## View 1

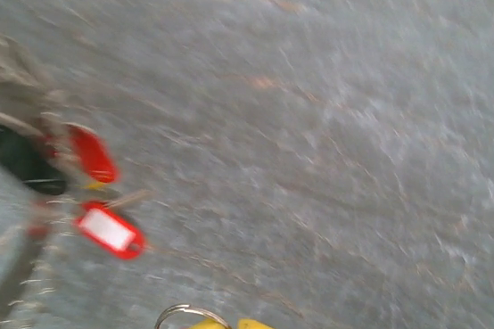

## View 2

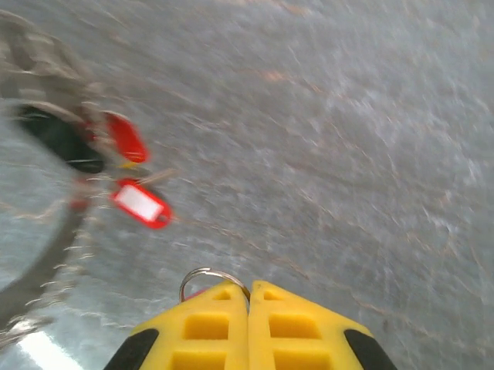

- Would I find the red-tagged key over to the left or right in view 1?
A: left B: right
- A: left
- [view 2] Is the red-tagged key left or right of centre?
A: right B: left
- B: left
